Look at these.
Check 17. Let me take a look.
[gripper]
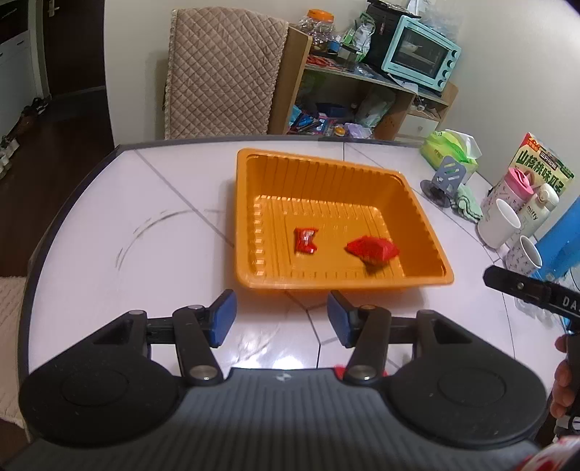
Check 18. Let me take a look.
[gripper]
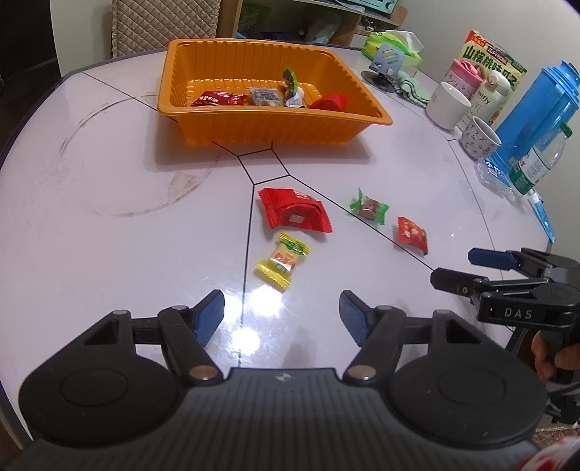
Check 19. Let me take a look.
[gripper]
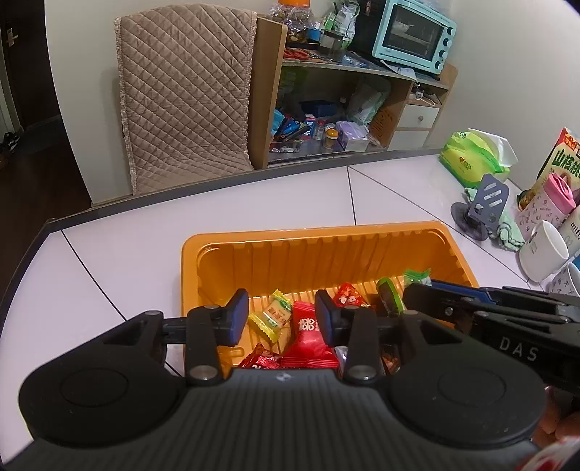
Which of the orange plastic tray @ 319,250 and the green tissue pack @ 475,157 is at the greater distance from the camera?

I'd go with the green tissue pack.

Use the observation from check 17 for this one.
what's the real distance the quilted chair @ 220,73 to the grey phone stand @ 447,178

That's roughly 85.0 cm.

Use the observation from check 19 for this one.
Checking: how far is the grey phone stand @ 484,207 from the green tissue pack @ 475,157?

About 15.1 cm.

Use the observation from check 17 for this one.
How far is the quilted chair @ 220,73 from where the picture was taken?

87.8 cm, roughly.

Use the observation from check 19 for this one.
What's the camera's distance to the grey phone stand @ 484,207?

It's roughly 34.1 cm from the lens.

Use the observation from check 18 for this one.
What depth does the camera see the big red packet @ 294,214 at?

25.0 cm from the camera.

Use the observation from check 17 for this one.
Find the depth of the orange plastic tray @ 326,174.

Maybe 40.1 cm.

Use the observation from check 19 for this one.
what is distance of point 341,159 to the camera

44.1 cm or so.

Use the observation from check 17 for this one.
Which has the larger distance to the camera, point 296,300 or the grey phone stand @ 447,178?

The grey phone stand @ 447,178 is more distant.

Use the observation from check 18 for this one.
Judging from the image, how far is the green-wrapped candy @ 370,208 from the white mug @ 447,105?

About 37.9 cm.

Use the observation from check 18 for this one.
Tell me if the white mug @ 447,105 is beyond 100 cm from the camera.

No

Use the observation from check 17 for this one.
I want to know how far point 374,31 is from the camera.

92.2 cm from the camera.

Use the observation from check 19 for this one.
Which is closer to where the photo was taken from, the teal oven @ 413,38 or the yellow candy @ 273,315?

Pretty sure it's the yellow candy.

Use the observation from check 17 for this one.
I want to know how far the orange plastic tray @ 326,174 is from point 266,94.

Somewhere around 76.5 cm.

